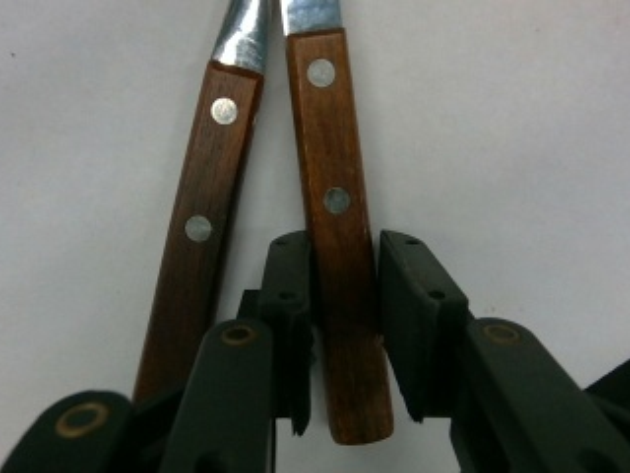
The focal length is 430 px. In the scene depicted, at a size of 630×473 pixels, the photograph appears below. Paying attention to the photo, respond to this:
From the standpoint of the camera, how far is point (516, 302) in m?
0.114

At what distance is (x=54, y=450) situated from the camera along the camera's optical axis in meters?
0.048

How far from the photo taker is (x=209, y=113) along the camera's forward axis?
9.4 centimetres

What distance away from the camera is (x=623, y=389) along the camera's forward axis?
0.114m

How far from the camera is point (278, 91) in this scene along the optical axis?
0.103 metres

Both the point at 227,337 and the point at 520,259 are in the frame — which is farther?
the point at 520,259

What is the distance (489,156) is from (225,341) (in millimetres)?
82

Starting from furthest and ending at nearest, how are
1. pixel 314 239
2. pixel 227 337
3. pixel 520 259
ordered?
1. pixel 520 259
2. pixel 314 239
3. pixel 227 337

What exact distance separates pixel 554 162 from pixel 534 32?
33mm

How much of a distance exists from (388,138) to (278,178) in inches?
1.15

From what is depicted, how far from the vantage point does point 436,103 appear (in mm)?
107

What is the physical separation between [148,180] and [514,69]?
95 mm

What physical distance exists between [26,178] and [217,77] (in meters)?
0.053

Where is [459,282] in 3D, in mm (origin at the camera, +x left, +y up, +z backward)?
(-38, -12, -112)

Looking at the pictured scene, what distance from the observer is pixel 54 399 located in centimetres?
10.6

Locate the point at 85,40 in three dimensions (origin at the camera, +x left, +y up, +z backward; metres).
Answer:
(0.054, 0.046, -0.099)

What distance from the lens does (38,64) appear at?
0.098 metres

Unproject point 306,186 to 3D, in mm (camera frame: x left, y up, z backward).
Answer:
(2, 10, -87)

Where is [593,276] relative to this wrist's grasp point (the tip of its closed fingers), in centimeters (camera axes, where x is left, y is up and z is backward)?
(-6.6, -0.4, -0.2)

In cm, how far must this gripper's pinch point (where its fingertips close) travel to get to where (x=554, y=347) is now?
6.1

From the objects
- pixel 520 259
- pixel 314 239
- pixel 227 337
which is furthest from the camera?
pixel 520 259

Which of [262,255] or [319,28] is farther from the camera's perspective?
[262,255]

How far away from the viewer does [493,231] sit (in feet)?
0.365

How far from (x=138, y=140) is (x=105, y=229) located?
23mm

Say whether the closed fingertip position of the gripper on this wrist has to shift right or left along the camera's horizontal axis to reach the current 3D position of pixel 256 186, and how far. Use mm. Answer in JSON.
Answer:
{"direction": "left", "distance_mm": 23}

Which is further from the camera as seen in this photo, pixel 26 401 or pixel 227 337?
pixel 26 401

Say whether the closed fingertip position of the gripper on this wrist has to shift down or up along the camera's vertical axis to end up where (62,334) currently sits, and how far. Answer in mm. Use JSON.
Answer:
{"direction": "down", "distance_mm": 18}
